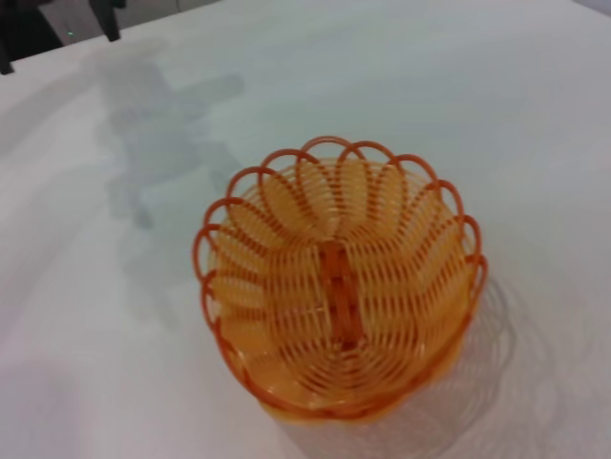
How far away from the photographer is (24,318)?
0.359m

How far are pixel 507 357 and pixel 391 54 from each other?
0.358 m

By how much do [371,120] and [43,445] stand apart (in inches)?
12.94

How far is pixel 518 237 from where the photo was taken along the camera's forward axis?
35.4 centimetres

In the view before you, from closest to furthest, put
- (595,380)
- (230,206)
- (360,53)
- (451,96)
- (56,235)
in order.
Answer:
(595,380) < (230,206) < (56,235) < (451,96) < (360,53)

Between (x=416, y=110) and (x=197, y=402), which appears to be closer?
(x=197, y=402)

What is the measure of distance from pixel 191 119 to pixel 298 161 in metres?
0.205

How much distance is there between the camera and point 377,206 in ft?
1.109

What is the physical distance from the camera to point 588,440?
0.837ft

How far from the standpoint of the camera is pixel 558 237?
1.146ft

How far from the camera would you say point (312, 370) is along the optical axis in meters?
0.276

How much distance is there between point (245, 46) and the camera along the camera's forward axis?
2.055ft

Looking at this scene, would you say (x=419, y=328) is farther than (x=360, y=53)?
No

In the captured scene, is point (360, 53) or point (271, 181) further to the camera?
point (360, 53)

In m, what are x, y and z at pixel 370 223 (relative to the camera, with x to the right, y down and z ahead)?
(0.035, -0.005, 0.338)

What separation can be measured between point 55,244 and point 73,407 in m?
0.146

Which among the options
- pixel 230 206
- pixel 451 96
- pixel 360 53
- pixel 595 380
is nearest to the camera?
pixel 595 380

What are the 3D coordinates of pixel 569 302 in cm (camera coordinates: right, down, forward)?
(13.7, 3.8, 31.1)

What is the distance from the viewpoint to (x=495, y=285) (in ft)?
1.073

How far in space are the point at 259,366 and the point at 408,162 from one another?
0.689 ft

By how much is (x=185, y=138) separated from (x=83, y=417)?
0.266 meters

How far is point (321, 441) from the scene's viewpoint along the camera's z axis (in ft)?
0.889

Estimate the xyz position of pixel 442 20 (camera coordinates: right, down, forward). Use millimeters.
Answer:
(135, -218, 603)
